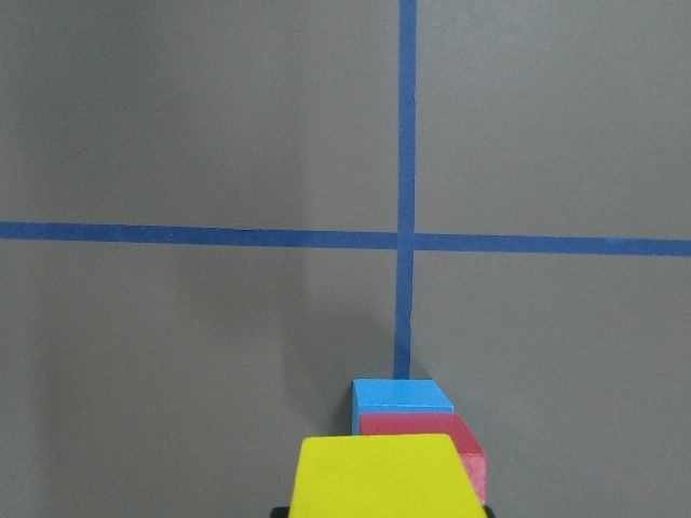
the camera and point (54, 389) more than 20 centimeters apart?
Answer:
yes
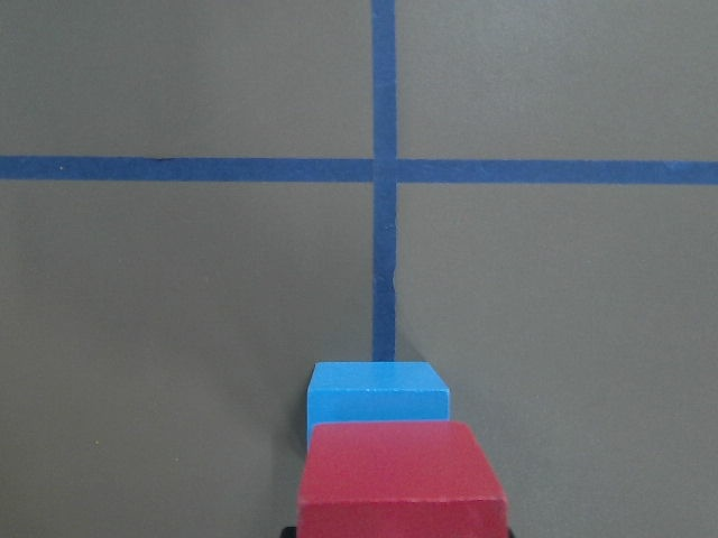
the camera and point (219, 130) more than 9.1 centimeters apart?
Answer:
yes
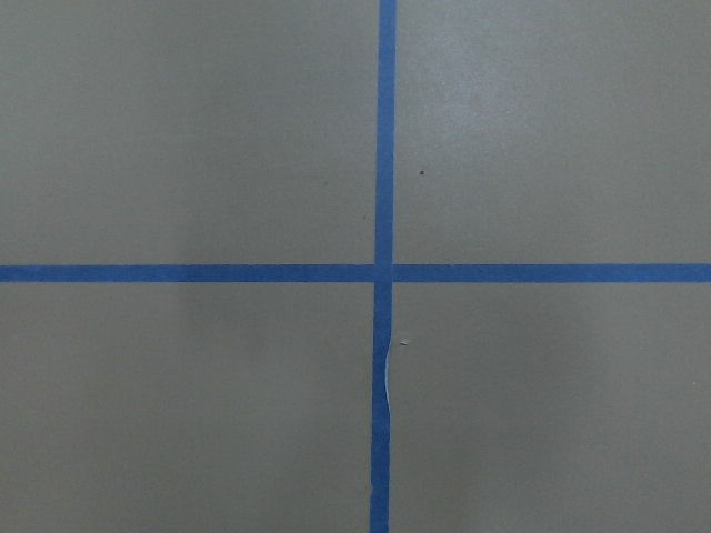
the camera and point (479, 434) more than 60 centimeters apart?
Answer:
no
